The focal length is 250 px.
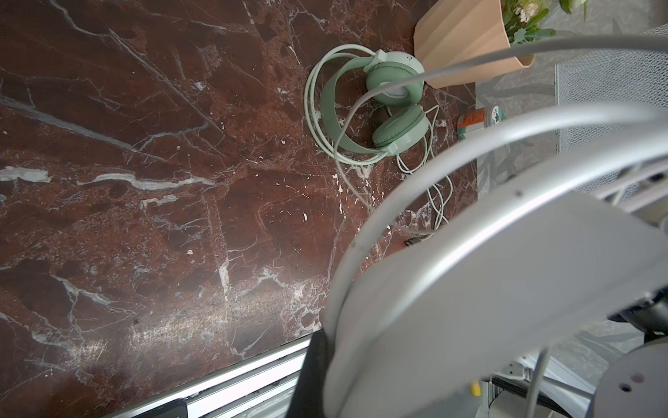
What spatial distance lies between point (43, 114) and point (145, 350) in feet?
0.814

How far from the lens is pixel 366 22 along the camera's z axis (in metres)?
0.476

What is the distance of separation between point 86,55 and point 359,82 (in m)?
0.379

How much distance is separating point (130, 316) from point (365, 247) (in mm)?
321

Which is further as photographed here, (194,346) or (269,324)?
(269,324)

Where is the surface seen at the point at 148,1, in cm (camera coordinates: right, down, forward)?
(-21.2, -22.1, 28.0)

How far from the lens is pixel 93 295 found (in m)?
0.259

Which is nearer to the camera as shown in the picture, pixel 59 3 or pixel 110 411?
pixel 59 3

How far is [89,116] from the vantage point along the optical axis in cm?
25.4

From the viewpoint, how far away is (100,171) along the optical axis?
0.260 m

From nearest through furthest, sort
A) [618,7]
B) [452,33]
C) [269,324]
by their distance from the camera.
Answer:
[269,324], [452,33], [618,7]

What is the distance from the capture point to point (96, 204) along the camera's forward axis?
0.850 feet

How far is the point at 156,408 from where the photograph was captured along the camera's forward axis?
28.9 cm

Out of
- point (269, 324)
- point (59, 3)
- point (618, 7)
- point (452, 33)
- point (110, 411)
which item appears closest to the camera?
point (59, 3)

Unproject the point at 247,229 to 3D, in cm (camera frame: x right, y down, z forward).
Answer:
(-12.1, 2.7, 35.0)

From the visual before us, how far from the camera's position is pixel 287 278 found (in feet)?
1.268

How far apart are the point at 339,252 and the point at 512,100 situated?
0.686 meters

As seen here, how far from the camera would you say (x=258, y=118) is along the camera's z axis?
0.357 metres

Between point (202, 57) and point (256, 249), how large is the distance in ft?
0.806

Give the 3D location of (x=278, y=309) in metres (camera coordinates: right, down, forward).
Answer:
(-0.084, 0.142, 0.379)

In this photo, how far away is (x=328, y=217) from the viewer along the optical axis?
43.0cm

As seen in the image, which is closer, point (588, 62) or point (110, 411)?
point (110, 411)

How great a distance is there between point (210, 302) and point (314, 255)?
0.162 meters
